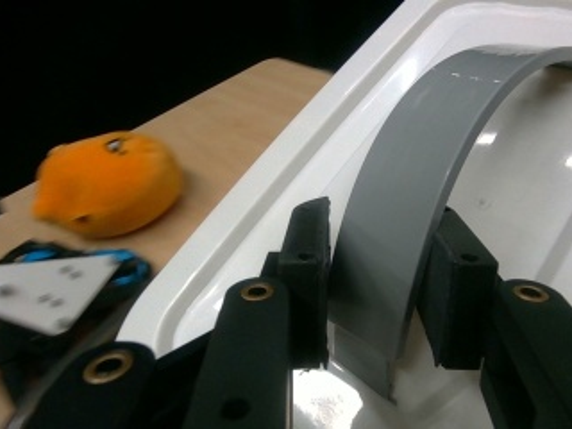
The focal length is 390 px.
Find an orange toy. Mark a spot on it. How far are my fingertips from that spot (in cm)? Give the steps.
Where the fingertips would meet: at (362, 236), depth ≈ 11.2 cm
Orange toy: at (109, 176), depth ≈ 39.1 cm
Ahead = object depth - fingertip depth = 39.1 - 11.2 = 27.9 cm
Right of the fingertips ≈ -23.3 cm
Down from the fingertips ≈ -4.5 cm
Total distance = √(ahead² + right² + down²) = √(27.9² + (-23.3)² + (-4.5)²) = 36.6 cm
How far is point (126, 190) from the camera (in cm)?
39.8
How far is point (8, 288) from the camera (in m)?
0.223
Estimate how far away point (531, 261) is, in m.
0.125
